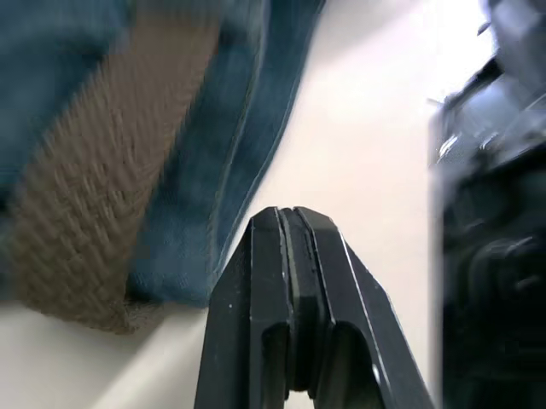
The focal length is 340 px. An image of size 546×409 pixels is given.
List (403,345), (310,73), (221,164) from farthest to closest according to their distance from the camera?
(310,73) → (221,164) → (403,345)

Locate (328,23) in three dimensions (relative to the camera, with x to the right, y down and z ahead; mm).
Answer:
(40, -127, 234)

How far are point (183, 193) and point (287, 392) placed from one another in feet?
0.242

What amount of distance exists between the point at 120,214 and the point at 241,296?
0.032 metres

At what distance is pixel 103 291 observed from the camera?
2.83 inches

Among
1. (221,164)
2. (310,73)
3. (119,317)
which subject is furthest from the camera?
(310,73)

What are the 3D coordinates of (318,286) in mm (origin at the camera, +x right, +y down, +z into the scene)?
(9, 15, 62)

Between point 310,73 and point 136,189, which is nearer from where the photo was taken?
point 136,189

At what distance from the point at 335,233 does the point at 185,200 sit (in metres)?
0.062

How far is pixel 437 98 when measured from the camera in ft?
0.848

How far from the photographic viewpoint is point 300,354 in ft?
0.201

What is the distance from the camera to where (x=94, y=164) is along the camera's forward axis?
0.071m

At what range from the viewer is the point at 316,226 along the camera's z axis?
0.245 ft

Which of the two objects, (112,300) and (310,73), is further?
(310,73)

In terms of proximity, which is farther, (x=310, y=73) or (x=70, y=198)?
(x=310, y=73)

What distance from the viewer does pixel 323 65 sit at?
217mm

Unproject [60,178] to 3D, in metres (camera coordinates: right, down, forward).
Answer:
(-0.043, -0.005, 0.069)

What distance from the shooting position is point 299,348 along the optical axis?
61 millimetres

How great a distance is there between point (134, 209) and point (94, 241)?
0.010 meters

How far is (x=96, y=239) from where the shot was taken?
7.0cm

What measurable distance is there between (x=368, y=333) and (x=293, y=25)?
0.628 feet

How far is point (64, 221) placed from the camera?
0.224 feet

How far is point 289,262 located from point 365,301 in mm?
16
